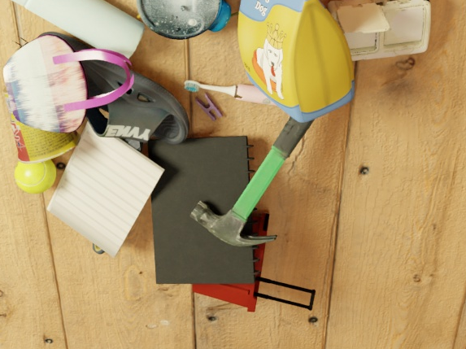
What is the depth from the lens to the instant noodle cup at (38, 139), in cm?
113.1
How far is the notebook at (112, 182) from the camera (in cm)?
120.8
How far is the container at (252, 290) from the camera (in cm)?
125.3
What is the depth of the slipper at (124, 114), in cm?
109.7
